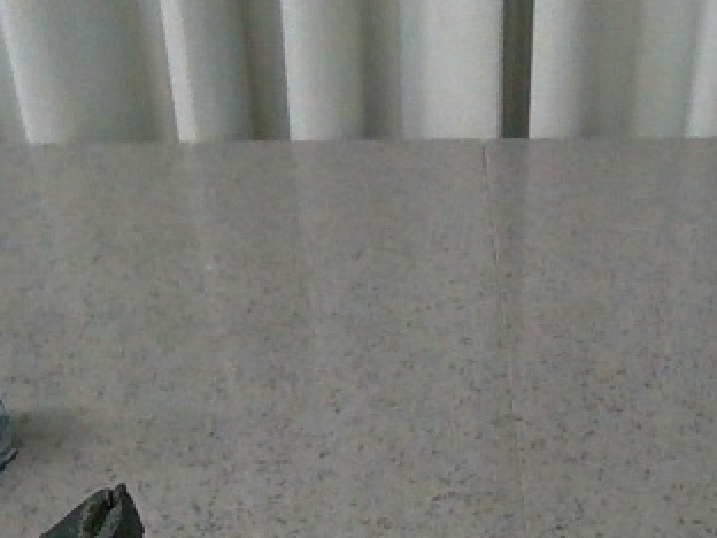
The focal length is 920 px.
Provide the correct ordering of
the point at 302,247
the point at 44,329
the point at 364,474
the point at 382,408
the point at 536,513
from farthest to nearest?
the point at 302,247
the point at 44,329
the point at 382,408
the point at 364,474
the point at 536,513

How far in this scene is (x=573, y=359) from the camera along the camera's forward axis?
41.3 centimetres

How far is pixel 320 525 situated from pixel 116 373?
0.14 meters

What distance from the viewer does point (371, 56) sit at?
0.69 meters

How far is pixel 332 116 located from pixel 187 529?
42.6 cm

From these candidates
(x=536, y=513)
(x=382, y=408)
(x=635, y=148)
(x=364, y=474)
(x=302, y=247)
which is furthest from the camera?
(x=635, y=148)

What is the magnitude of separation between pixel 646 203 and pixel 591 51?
155 millimetres

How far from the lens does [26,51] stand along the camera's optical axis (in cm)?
67.6

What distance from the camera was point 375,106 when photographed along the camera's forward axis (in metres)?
0.71

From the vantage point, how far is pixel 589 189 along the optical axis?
0.58 metres

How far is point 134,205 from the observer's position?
585 millimetres

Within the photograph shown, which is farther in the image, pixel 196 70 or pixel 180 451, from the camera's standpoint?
pixel 196 70

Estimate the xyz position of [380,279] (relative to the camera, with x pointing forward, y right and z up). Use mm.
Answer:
(487, 12, -6)

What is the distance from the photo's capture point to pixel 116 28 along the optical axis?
0.71 metres

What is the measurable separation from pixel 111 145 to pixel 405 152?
0.713 feet

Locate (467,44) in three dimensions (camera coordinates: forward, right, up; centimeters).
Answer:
(66.1, 7.9, 16.1)

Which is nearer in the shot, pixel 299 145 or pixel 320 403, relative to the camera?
pixel 320 403

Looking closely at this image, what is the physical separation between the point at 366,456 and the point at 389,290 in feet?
0.44

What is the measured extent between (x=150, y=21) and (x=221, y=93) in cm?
7.7

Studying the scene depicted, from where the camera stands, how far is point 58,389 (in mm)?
410

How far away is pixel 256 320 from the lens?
0.46 metres

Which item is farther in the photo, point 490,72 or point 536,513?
point 490,72

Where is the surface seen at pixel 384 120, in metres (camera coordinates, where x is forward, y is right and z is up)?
(0.720, 0.021, 0.115)
